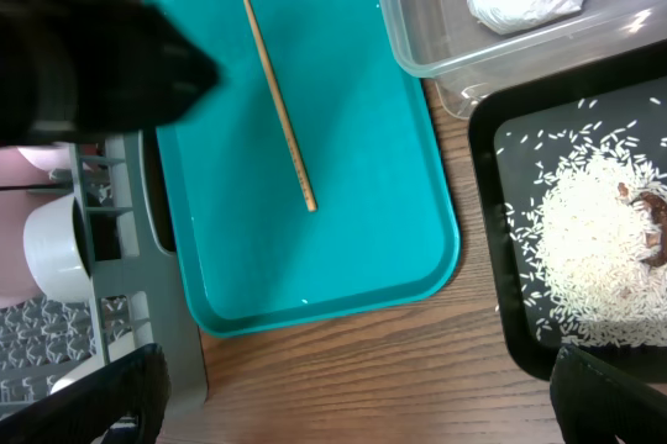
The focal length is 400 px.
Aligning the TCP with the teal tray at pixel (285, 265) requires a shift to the left.
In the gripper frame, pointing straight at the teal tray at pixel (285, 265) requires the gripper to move down.
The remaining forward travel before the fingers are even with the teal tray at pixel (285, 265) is 0.26m.
